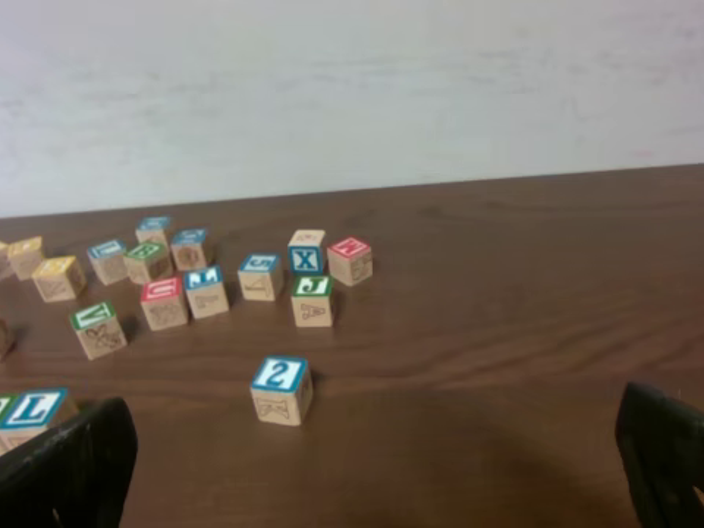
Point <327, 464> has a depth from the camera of 27.7 cm.
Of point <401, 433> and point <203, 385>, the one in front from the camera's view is point <401, 433>.
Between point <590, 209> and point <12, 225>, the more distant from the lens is point <12, 225>.
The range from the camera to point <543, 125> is 58.5 cm.
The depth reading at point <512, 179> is 61.1 cm.
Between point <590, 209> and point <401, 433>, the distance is 37.2 cm.
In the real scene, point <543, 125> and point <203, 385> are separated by 49.5 cm, point to point.
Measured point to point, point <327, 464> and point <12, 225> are 56.2 cm apart.
